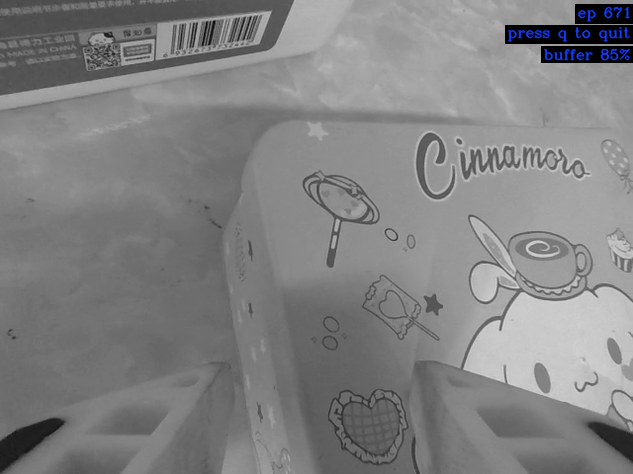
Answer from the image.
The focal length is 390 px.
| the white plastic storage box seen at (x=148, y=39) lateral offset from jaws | 0.06 m to the left |
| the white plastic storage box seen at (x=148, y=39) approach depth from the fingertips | 0.09 m |
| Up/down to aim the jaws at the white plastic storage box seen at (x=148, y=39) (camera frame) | up |
